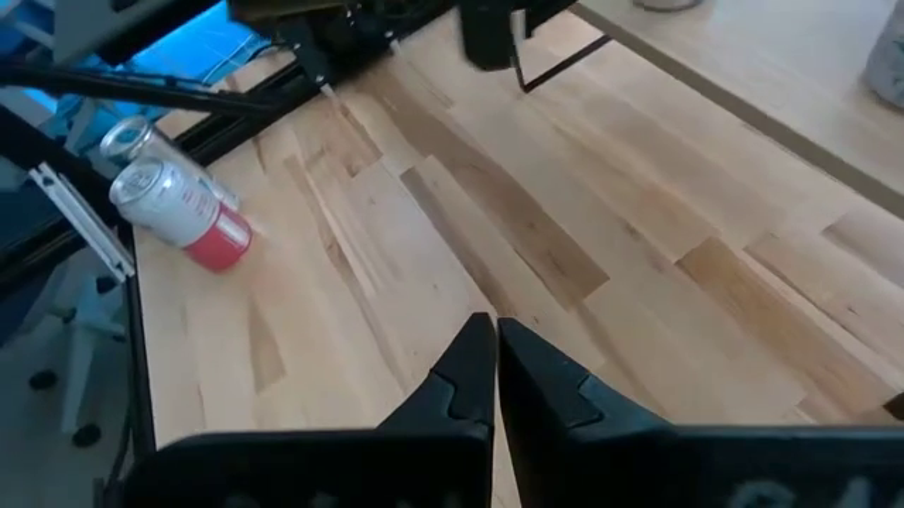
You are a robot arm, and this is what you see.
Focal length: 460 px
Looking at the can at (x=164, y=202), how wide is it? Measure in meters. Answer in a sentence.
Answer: The physical width of the can at (x=164, y=202) comes out to 0.063 m.
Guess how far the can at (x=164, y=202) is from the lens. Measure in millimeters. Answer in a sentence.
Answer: In camera coordinates, the can at (x=164, y=202) has a depth of 404 mm.
